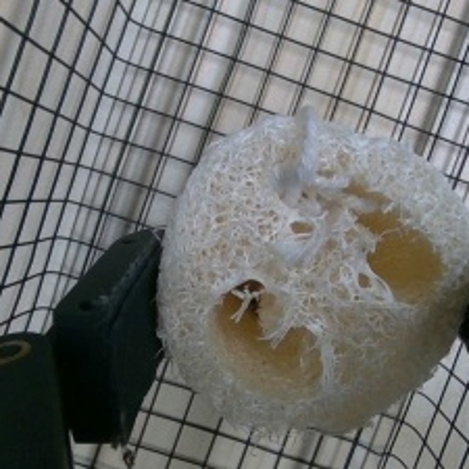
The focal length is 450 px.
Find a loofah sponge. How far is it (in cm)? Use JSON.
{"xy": [322, 259], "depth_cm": 7.7}
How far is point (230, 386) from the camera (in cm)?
7.9
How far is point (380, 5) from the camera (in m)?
0.160
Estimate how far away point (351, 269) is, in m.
0.078
